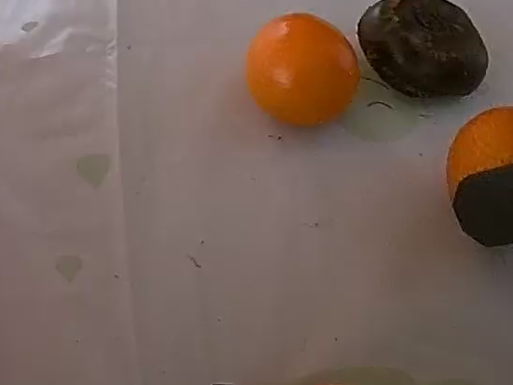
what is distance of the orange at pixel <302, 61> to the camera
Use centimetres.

The camera is 15.9cm from the orange at pixel <302, 61>.

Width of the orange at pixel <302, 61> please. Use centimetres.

3.3cm, roughly.

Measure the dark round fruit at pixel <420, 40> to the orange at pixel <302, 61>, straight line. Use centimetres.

~4.6cm

